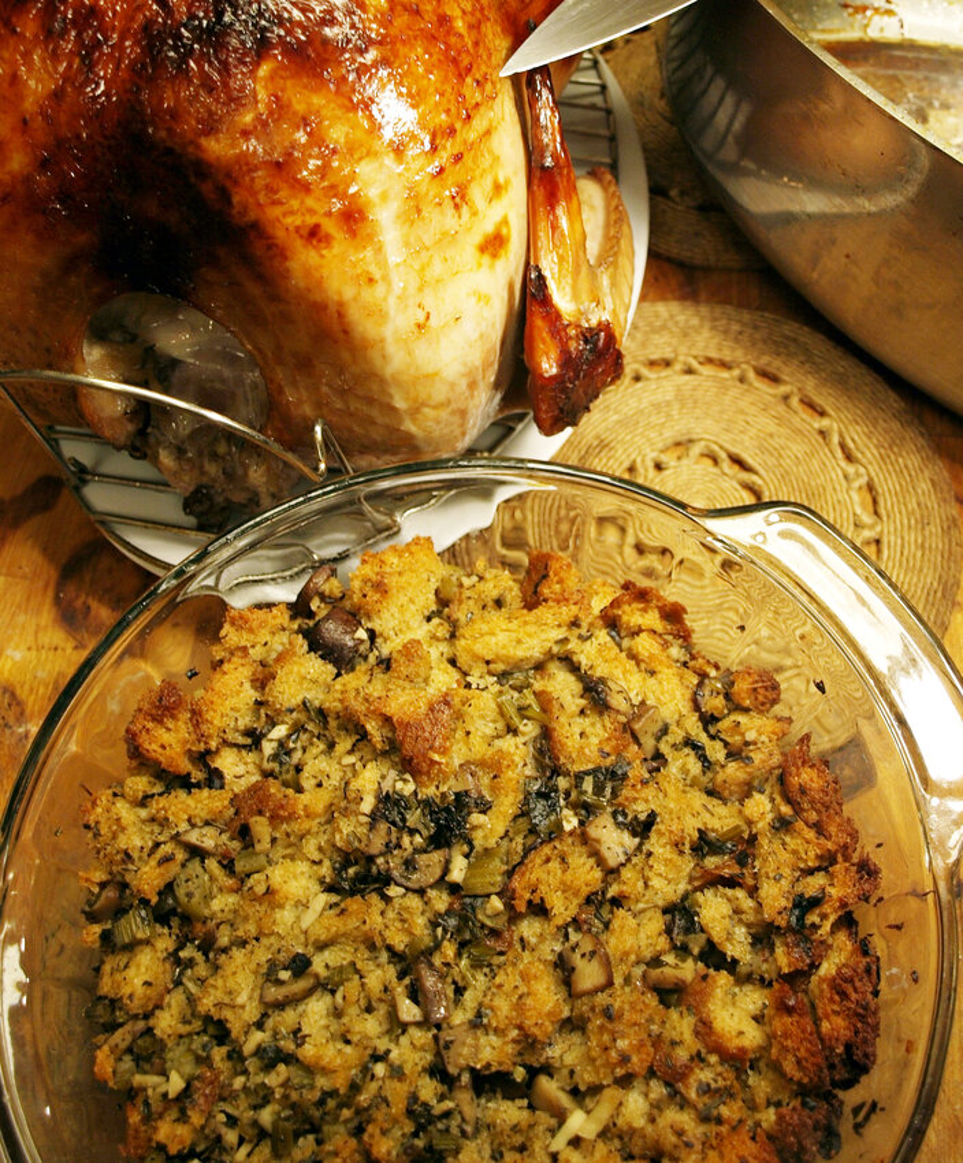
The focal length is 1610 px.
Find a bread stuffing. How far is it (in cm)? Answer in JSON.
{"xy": [473, 890], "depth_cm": 42.9}
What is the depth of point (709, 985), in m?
0.424
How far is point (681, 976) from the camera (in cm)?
42.6
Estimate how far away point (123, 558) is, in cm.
55.9
